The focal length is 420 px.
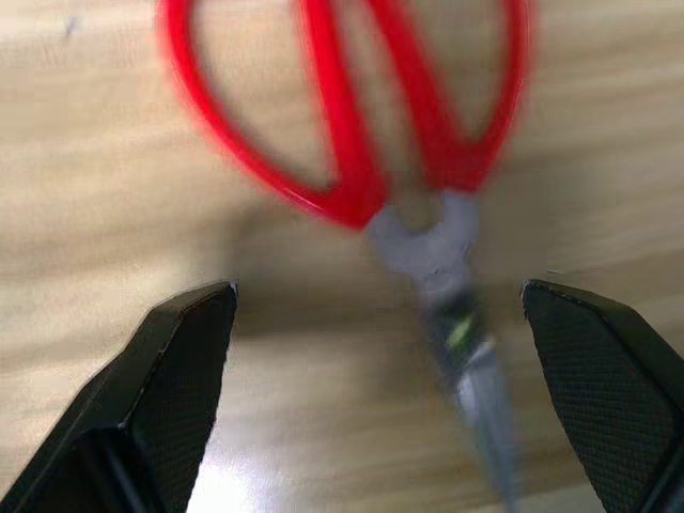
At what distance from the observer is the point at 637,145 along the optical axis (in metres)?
0.114

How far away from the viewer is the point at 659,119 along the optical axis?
0.379 ft

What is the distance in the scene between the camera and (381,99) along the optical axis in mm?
108

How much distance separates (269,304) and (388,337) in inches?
1.21

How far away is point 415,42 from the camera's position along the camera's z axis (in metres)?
0.107

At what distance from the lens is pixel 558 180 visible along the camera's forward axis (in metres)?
0.111

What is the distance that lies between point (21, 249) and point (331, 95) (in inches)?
3.33

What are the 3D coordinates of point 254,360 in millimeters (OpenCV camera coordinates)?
(-21, 25, 104)

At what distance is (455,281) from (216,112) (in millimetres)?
72

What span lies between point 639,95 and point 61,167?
0.154 meters

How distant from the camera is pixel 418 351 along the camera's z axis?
106 millimetres

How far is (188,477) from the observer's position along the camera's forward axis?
7.3 cm

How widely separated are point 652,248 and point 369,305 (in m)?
0.080

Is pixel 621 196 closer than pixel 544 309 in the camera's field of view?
No

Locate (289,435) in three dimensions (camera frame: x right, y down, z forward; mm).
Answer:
(-13, 44, 105)

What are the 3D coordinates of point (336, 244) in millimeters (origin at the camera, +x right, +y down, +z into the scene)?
(-1, -4, 106)

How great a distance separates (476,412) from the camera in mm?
105

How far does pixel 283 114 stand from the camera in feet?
0.350

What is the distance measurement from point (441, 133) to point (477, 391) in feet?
0.215
